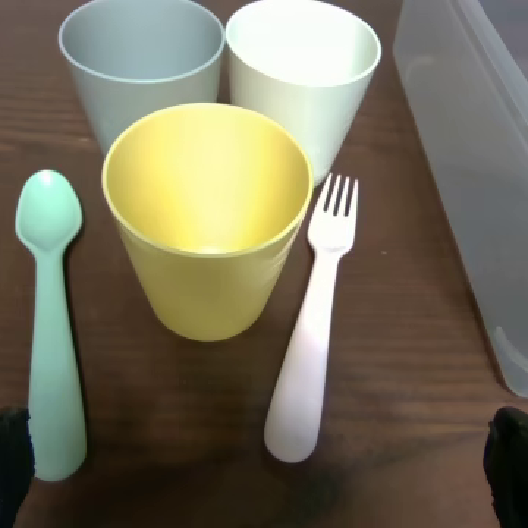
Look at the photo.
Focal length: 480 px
If the wrist camera were aimed at the yellow cup at (209, 181), which way should it pan to aim at the white cup at (305, 50), right or left?
Right.
If this photo were mirrored left-to-right, would the white cup at (305, 50) appear on the right or left of the yellow cup at (209, 181)?
Left.
